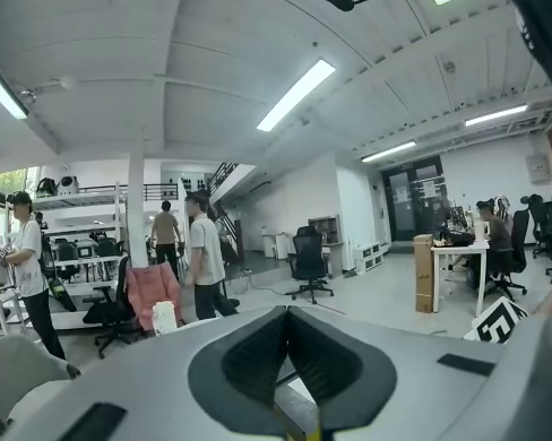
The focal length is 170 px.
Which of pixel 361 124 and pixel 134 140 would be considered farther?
pixel 361 124

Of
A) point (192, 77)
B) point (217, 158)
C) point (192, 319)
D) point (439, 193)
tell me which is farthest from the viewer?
point (439, 193)

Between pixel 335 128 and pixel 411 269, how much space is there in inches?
124.20

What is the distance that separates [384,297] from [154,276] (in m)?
3.191

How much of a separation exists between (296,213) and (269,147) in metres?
1.894

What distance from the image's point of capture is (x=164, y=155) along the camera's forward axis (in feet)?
8.611

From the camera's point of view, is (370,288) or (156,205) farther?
(156,205)

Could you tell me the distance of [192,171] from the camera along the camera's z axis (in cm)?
666.2

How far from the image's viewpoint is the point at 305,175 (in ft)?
13.637

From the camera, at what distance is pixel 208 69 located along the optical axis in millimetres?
1402

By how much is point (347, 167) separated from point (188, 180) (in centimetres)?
615.5

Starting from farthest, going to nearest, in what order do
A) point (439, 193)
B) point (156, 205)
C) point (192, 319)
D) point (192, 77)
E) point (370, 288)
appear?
point (156, 205) → point (439, 193) → point (370, 288) → point (192, 319) → point (192, 77)

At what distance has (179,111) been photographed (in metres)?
1.960

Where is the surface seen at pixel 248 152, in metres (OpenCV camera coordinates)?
(-0.576, -1.405, 3.363)

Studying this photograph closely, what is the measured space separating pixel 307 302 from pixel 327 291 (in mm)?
519

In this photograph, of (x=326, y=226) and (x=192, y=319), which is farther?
(x=326, y=226)

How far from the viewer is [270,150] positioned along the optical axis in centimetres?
325.9

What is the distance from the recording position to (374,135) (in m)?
2.989

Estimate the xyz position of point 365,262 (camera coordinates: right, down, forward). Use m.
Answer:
(1.948, 0.929, 3.387)

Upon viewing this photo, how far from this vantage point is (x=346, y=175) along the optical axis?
372.9 cm

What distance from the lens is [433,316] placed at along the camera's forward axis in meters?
1.288

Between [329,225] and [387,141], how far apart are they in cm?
226.5

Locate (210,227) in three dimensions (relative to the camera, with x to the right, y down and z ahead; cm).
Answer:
(-62.5, 7.1, 159.6)
